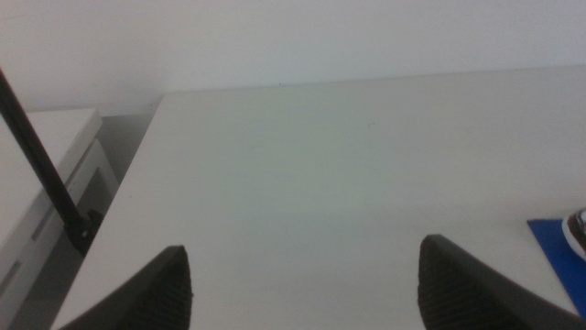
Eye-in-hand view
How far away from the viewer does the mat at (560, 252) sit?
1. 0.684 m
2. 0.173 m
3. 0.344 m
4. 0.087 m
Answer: 3
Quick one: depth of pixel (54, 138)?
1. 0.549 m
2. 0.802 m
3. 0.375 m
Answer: 1
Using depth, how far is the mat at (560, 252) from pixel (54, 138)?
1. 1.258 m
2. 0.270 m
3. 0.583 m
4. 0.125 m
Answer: 3
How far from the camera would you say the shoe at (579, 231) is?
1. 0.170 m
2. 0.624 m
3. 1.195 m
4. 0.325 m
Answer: 4
